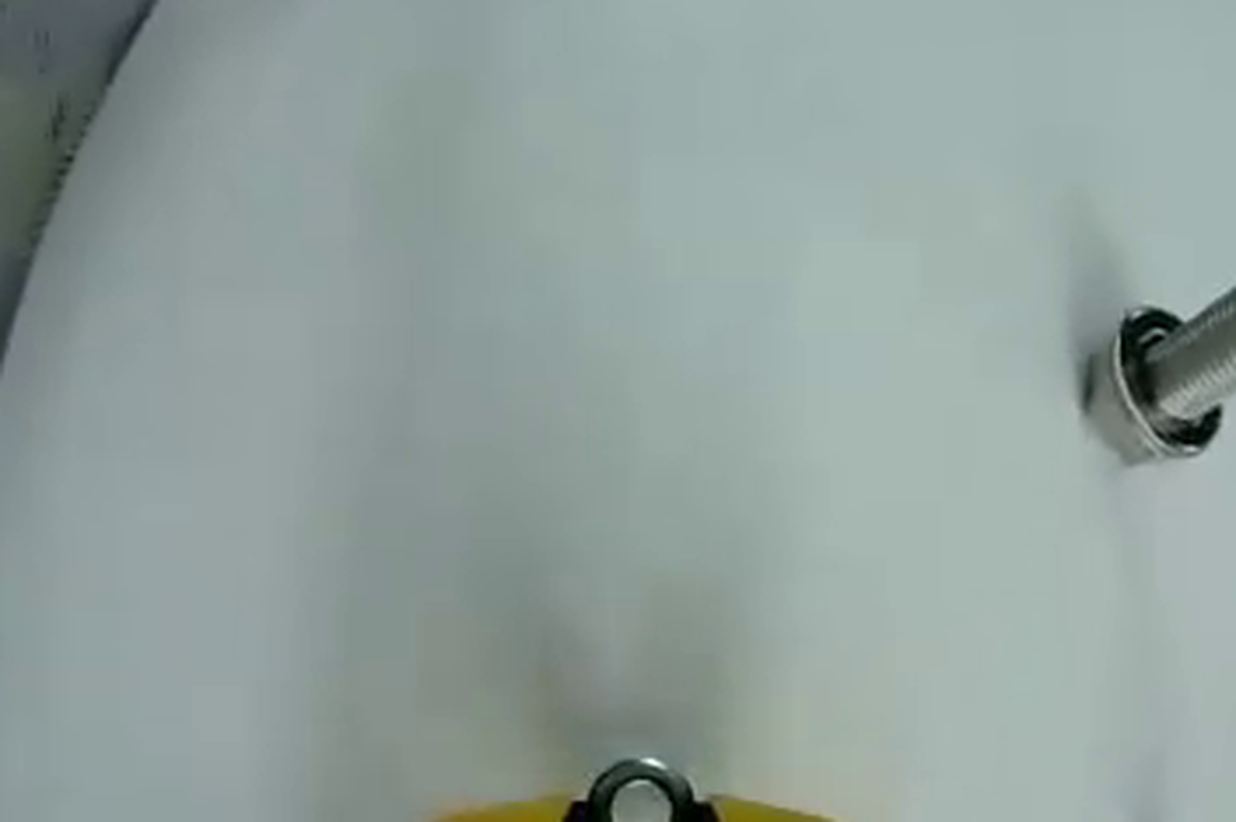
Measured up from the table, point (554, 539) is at 0.0 centimetres.
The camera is 13.6 centimetres above the table.
